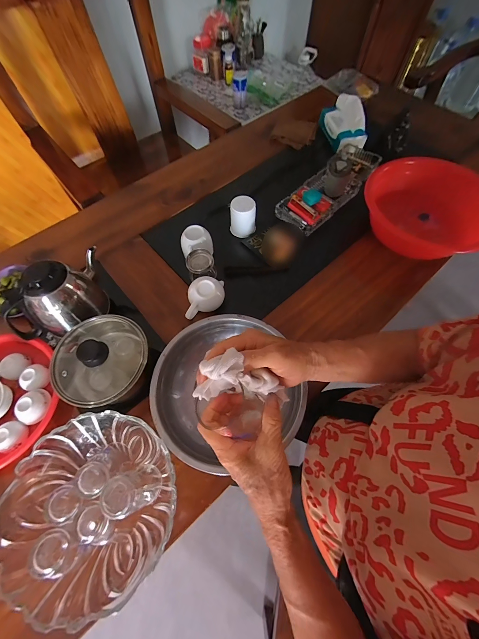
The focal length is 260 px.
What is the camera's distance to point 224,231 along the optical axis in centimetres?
70.3

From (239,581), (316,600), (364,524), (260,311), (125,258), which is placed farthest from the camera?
(239,581)

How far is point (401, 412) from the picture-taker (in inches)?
11.00

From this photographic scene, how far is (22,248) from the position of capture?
0.68 metres

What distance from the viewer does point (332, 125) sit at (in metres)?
0.80

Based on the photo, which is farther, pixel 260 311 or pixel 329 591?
pixel 260 311

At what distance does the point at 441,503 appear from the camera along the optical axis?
21.6cm

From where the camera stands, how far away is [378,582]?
23.6cm

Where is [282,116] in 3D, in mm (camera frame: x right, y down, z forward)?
(142, -669, 859)

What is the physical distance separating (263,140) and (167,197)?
0.40m

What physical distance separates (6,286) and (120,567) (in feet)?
1.94

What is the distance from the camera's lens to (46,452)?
398 millimetres

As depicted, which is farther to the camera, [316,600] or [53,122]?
[53,122]

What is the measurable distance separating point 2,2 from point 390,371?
152.6 cm

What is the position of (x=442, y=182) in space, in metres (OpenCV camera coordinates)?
(0.519, -0.352, 0.666)

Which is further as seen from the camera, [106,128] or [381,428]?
[106,128]

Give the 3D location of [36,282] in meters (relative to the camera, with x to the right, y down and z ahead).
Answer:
(-0.348, -0.064, 0.447)

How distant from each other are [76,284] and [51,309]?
0.06 m

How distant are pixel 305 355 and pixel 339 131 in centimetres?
83.1

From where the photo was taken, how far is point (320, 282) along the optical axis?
0.62 metres

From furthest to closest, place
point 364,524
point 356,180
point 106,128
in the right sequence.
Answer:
point 106,128
point 356,180
point 364,524

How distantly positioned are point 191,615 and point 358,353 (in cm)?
117.2

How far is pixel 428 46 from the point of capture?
5.844 ft
